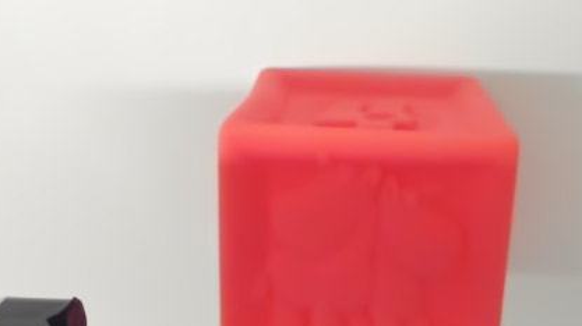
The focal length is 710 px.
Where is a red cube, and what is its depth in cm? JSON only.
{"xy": [367, 183], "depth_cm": 12.5}
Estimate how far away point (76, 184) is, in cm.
17.9
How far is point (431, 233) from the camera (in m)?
0.13
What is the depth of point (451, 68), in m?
0.17
